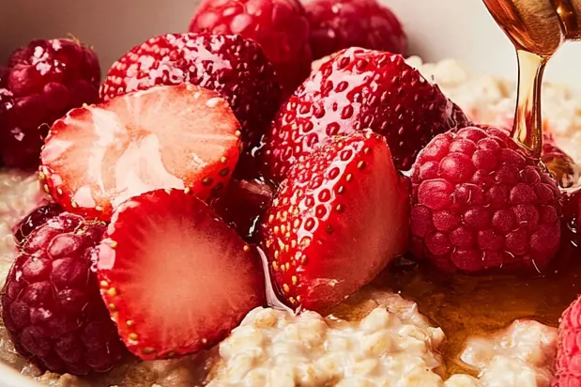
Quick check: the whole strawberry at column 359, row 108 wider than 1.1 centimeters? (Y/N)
Y
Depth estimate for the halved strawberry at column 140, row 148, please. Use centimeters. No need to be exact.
31
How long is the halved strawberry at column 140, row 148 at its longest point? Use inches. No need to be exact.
1
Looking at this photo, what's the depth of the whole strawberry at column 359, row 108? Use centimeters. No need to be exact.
31
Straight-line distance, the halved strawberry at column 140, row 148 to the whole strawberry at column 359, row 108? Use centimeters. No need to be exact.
3
